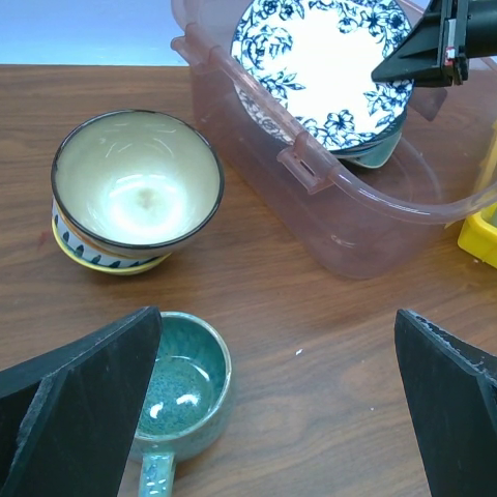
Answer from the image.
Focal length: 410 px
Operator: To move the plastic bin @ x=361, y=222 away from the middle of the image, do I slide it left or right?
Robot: Right.
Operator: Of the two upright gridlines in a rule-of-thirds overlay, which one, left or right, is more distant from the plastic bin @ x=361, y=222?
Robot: Left.
